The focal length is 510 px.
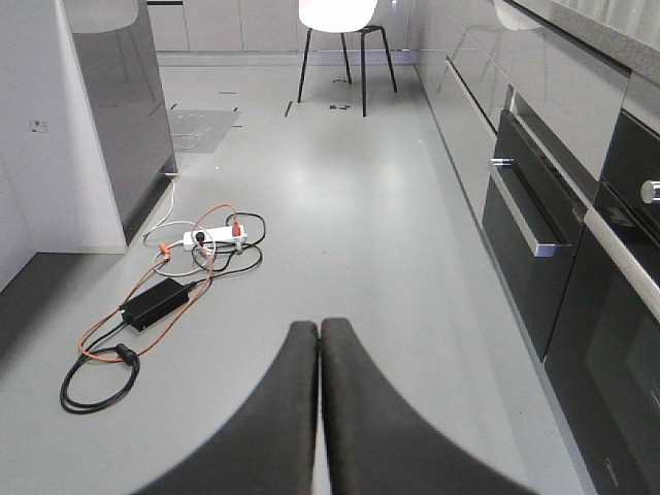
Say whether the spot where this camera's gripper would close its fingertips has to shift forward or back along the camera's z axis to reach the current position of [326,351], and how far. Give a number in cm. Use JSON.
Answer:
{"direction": "back", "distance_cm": 2.2}

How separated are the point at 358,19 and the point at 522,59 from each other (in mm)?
1647

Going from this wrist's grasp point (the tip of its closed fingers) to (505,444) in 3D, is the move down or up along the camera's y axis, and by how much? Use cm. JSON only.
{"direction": "down", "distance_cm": 44.9}

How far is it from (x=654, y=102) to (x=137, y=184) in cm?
162.7

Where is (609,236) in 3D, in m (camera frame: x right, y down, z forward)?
(0.452, 0.017, 0.796)

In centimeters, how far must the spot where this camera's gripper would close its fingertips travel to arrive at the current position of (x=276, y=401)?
4.0

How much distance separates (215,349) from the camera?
1.38m

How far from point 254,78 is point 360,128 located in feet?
3.93

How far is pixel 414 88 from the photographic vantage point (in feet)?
10.84

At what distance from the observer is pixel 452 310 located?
4.900 ft

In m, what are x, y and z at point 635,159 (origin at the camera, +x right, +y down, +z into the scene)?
(0.483, -0.101, 0.782)

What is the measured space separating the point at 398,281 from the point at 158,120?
1.19 metres

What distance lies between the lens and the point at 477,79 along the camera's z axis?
1772 mm

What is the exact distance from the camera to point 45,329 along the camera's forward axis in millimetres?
1458

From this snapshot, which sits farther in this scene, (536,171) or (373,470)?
(536,171)

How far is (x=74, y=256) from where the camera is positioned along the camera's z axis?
1.77 m

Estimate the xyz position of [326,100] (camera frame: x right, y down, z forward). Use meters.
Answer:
(0.054, -0.777, 3.162)

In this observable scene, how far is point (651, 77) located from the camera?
0.71m

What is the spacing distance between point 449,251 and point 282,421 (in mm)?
1742

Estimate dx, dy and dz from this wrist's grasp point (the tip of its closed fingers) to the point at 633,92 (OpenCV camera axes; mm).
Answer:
(479, -233, 659)

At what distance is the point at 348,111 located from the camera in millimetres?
2987

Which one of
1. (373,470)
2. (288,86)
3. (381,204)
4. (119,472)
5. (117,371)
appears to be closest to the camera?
(373,470)

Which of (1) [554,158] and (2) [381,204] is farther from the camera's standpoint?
(2) [381,204]

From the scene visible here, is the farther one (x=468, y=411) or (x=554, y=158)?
(x=468, y=411)

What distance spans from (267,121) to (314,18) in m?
0.64

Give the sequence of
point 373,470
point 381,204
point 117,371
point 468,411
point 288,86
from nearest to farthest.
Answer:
point 373,470 < point 468,411 < point 117,371 < point 381,204 < point 288,86

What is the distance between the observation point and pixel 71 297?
157.7cm
